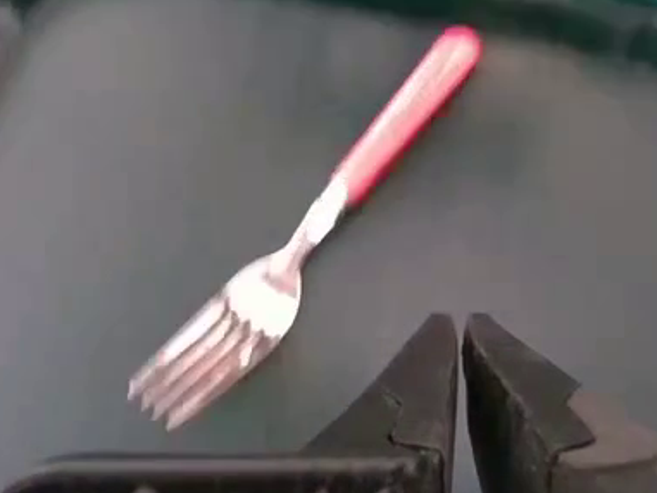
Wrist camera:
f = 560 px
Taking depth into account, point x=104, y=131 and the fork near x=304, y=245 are 0.10 meters apart.
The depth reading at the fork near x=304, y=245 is 0.22 meters.
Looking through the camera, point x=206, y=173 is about 0.23 meters away.
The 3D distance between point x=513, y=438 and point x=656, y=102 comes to 0.22 meters.
